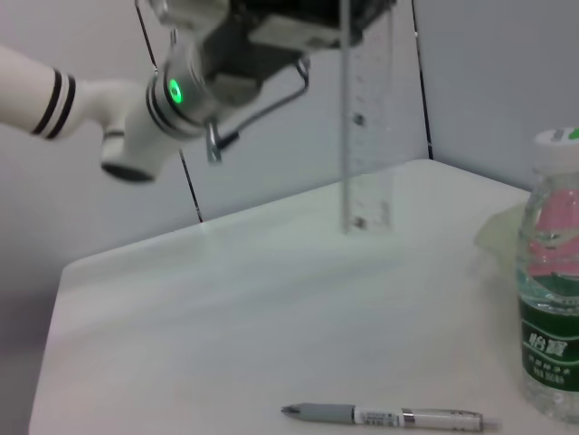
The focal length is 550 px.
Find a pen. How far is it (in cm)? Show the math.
Location: (345, 414)
Edge pixels: (281, 411), (497, 422)
Apparent span = √((497 - 281)² + (422 - 411)²) = 216 px
Real span ≈ 14.9 cm
Distance from the camera = focal length × real span / apparent span = 550 × 14.9 / 216 = 37.9 cm
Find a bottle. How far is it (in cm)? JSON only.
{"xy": [547, 256], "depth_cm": 31.1}
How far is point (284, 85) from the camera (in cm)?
83.5
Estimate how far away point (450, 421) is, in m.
0.360
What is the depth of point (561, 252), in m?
0.307
